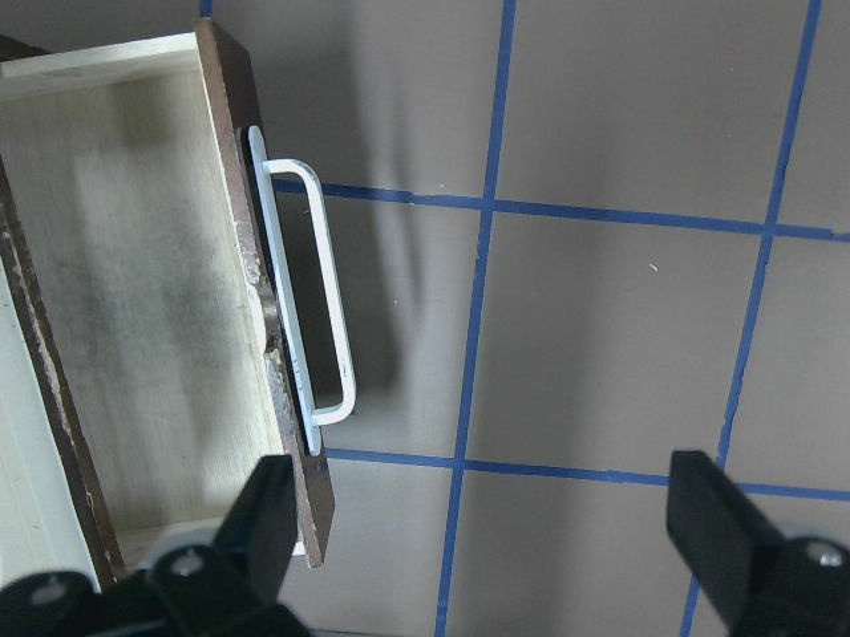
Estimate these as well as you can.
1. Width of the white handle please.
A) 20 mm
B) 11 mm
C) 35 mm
C
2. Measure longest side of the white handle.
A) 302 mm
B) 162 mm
B
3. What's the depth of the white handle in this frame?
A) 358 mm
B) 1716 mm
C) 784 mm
A
